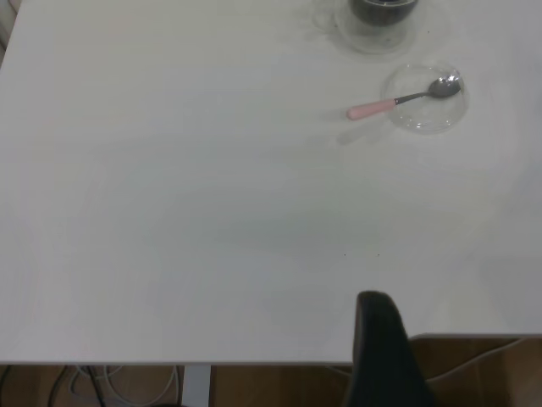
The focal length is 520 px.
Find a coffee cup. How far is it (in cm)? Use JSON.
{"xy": [382, 13], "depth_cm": 52.8}
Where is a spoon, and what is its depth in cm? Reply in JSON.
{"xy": [401, 100], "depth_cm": 55.5}
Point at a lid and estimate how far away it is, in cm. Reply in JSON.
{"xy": [423, 102], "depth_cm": 55.6}
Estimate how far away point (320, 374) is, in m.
1.095
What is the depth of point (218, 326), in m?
0.459
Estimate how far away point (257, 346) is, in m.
0.451
